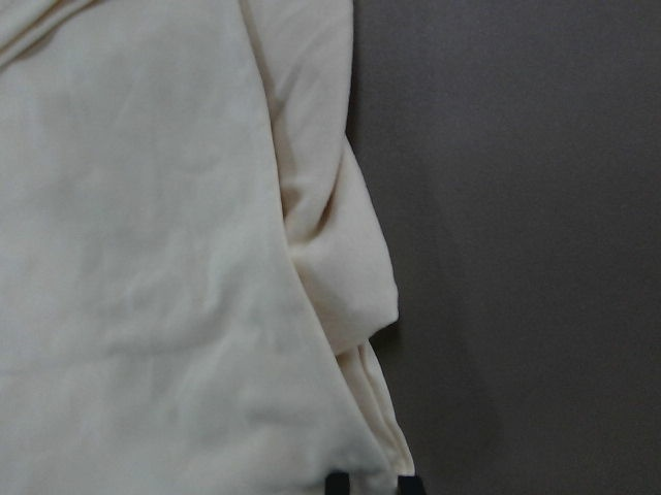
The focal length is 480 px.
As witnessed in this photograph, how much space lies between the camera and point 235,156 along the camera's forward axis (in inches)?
6.71

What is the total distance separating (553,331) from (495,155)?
60 mm

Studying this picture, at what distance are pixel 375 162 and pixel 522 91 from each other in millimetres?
53

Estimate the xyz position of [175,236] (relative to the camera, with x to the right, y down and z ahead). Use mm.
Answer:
(-58, -3, 176)

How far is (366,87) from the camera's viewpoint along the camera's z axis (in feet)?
0.553

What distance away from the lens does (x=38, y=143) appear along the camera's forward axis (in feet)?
0.627

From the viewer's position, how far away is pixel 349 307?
0.160m

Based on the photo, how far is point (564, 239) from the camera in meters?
0.153

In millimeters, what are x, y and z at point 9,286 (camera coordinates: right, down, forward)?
(-132, 16, 195)

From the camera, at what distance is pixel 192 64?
6.81 inches

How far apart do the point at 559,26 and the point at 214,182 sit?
127mm

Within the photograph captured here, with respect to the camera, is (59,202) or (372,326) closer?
(372,326)

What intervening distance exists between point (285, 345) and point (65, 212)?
103 millimetres

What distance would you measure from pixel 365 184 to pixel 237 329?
6.9cm

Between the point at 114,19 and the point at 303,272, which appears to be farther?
the point at 114,19

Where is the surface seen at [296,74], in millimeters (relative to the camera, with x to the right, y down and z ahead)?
(-12, -60, 167)

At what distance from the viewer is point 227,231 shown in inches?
6.76

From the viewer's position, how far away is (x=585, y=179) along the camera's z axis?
152 mm

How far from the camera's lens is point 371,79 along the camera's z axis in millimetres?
168

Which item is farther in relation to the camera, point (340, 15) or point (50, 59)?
point (50, 59)
